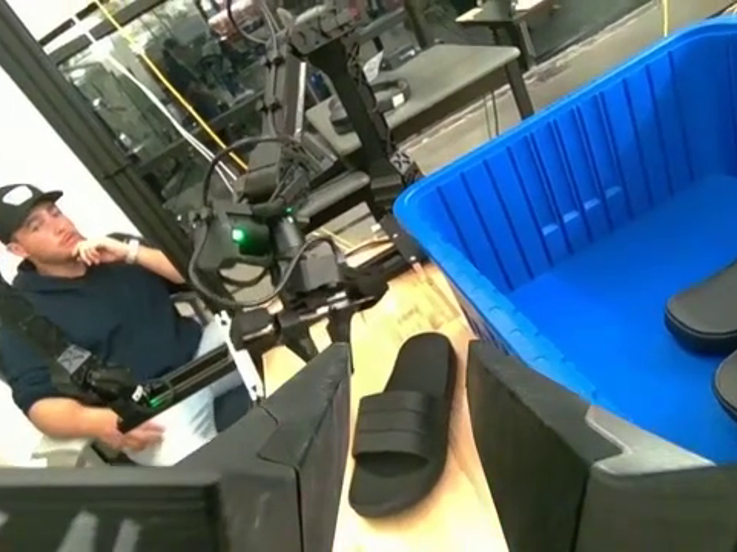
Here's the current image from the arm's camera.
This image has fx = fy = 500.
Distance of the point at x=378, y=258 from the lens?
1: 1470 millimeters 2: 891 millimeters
2

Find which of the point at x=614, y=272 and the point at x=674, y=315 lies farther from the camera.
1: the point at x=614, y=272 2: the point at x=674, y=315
1

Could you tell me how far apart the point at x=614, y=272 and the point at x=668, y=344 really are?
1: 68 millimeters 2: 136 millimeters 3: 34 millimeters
2

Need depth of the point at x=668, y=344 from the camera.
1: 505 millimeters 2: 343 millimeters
1

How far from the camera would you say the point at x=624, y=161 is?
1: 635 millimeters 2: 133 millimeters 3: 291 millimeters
1

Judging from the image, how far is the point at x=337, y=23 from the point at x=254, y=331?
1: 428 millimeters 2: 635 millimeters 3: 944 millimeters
1

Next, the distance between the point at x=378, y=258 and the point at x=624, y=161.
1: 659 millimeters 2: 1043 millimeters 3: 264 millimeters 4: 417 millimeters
4

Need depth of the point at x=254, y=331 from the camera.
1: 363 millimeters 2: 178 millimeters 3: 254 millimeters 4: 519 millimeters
4

